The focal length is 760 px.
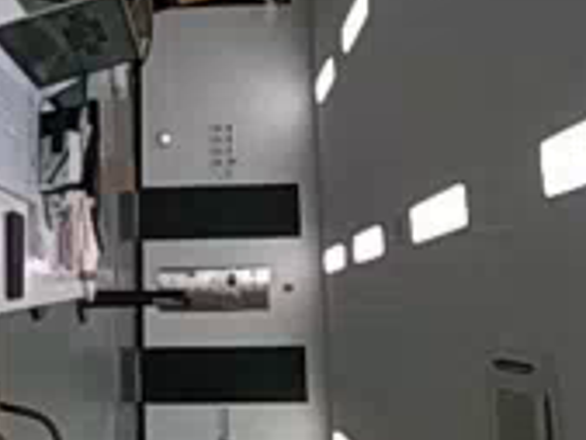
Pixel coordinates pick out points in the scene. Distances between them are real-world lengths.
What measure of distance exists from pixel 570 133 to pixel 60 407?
3.942 meters

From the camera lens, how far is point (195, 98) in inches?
326.76

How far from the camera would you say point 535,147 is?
4.053 meters

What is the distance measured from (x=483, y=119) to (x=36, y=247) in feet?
12.239

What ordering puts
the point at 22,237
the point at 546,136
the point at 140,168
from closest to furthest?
the point at 22,237 < the point at 546,136 < the point at 140,168

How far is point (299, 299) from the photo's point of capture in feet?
28.986

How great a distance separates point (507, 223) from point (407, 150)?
1.981m

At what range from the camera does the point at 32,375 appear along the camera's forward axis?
471.9 centimetres

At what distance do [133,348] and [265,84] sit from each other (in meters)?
3.354

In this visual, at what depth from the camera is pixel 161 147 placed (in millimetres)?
8291

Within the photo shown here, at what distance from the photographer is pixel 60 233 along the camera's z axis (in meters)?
1.644

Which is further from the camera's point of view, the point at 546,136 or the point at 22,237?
the point at 546,136

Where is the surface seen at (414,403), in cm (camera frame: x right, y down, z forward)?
(91.4, 144.9, 628.7)

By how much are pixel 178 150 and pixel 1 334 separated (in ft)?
14.897

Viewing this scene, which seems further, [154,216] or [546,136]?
[154,216]

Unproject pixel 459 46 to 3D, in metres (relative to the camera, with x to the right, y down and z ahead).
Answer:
(1.040, -1.126, 5.097)

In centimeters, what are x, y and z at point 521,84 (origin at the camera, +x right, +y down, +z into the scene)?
(116.0, -71.2, 418.3)

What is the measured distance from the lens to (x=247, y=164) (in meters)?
8.445

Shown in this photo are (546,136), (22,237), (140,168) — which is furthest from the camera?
(140,168)

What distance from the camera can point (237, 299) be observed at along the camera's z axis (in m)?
8.706

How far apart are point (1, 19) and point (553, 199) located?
10.297 ft

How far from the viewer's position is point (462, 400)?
16.935ft
